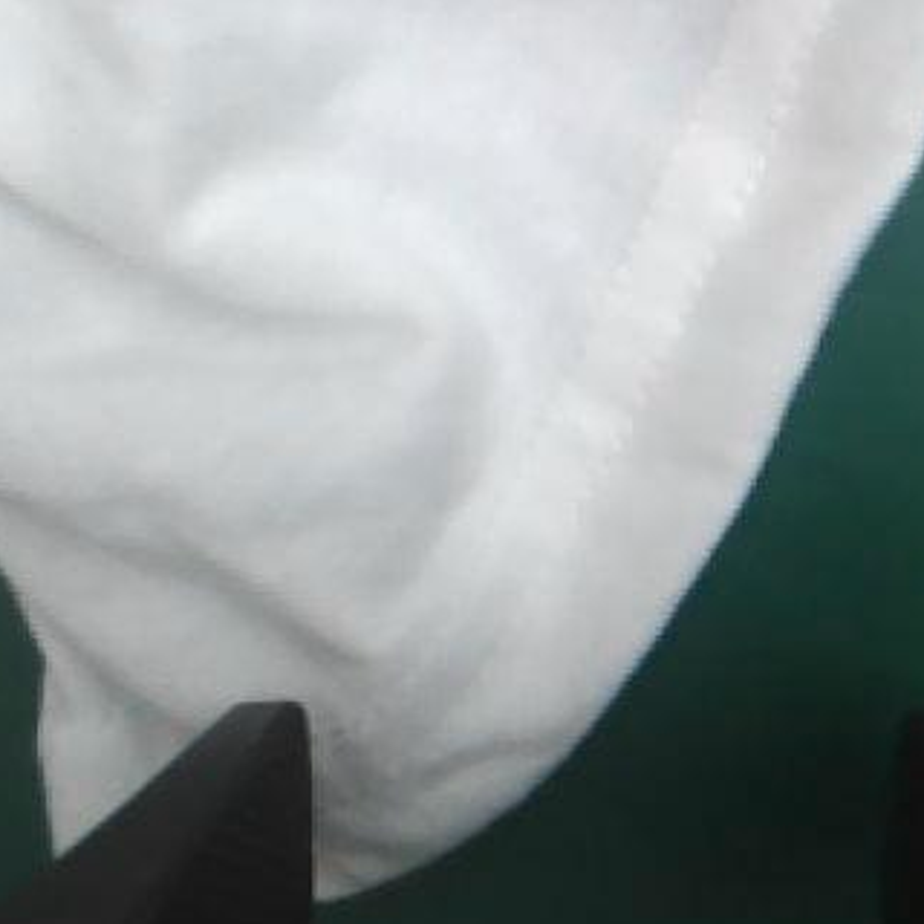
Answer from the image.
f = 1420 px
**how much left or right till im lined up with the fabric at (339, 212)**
2.2 cm left

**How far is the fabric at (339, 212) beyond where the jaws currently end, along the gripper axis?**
1.7 cm

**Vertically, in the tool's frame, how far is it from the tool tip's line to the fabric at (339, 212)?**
4.8 cm up

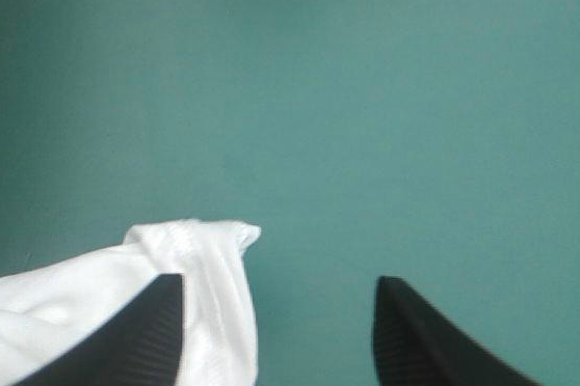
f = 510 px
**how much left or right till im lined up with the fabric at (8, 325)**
9.9 cm left

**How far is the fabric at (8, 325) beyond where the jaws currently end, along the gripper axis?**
5.6 cm

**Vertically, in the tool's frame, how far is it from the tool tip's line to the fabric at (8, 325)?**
4.5 cm down

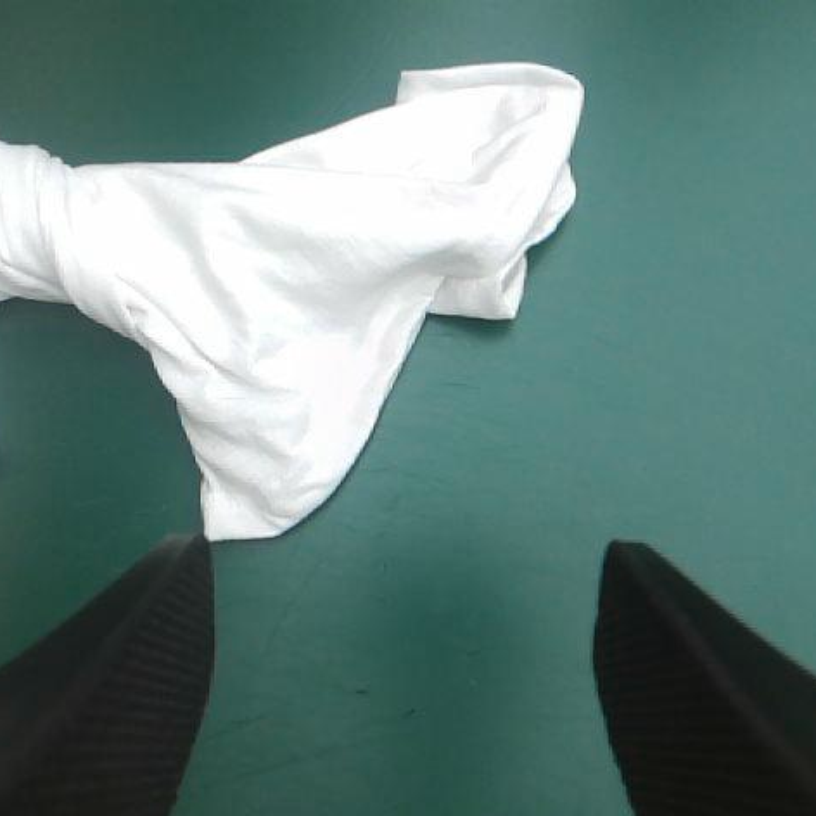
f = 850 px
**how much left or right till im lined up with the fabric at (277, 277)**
5.1 cm left

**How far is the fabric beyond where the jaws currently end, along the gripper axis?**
23.9 cm

